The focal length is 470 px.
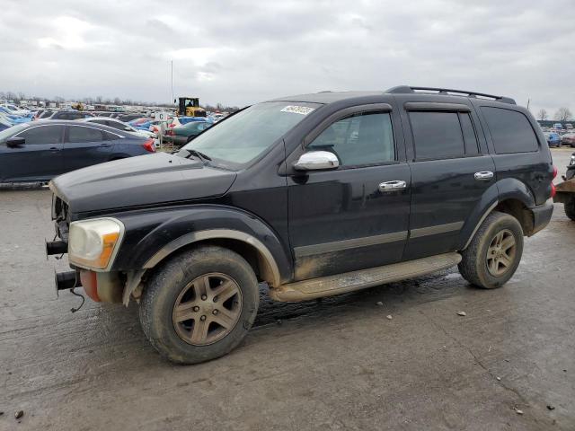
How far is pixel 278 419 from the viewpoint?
2756 mm

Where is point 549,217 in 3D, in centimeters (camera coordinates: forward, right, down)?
(523, 289, 2)

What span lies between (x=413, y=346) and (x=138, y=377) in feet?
6.71

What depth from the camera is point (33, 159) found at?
995 cm

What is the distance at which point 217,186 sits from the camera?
3.29m

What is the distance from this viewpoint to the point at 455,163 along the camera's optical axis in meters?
4.35

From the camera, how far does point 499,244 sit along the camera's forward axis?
16.0ft

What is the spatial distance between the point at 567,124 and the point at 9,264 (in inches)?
3213

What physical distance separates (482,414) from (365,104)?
2463mm

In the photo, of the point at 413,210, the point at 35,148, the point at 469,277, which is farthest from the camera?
the point at 35,148

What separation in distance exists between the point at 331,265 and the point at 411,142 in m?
1.32

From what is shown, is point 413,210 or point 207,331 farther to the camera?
point 413,210

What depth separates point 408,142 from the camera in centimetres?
414

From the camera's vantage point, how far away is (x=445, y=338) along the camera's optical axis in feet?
12.5

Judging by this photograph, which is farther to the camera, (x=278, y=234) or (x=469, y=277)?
(x=469, y=277)

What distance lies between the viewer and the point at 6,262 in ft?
17.5

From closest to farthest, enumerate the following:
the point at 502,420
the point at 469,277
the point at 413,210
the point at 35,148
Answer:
the point at 502,420 < the point at 413,210 < the point at 469,277 < the point at 35,148

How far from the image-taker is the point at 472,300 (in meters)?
4.68

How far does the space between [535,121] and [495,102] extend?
612 mm

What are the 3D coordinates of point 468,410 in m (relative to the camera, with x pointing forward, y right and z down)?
(2.90, 1.11, 1.19)

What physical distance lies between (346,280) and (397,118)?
149 cm

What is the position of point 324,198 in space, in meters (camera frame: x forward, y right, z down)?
(3.62, 0.28, -0.13)
